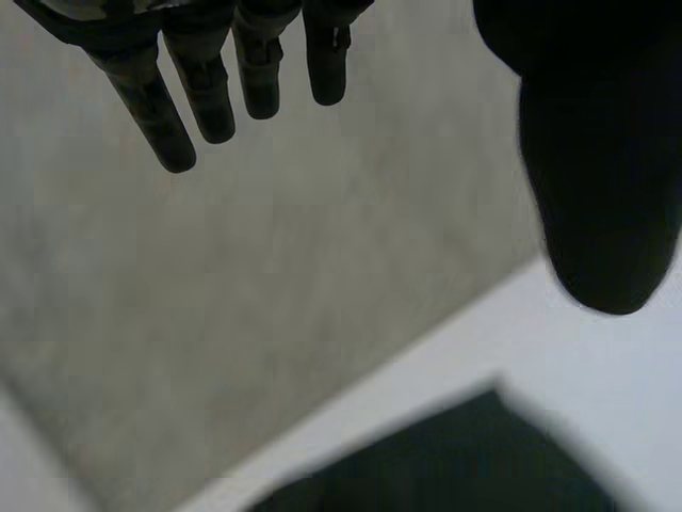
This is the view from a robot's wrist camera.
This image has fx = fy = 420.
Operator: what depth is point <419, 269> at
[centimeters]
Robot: Roughly 63.5 centimeters.
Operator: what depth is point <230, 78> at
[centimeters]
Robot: Roughly 55.0 centimeters.
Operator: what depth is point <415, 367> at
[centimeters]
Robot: Roughly 57.5 centimeters.
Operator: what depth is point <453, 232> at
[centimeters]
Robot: Roughly 65.2 centimeters.
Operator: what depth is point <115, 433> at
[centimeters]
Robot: Roughly 51.7 centimeters.
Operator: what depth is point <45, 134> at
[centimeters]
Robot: Roughly 49.2 centimeters.
